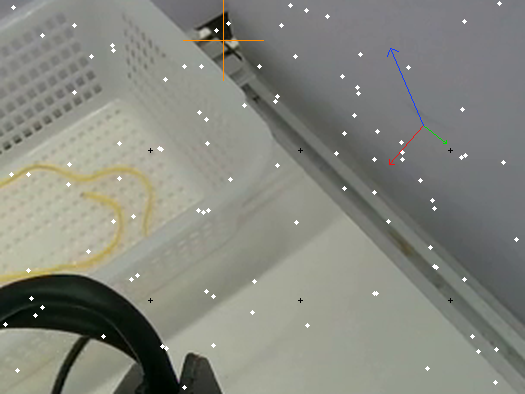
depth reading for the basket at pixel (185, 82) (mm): 501
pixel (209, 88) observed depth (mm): 471
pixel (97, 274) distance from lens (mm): 396
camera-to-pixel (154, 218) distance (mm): 536
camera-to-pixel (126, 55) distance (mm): 571
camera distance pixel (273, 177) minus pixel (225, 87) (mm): 84
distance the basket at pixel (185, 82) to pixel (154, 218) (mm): 109
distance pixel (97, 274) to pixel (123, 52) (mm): 243
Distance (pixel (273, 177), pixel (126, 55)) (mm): 158
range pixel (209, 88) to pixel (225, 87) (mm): 11
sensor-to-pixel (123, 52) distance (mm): 575
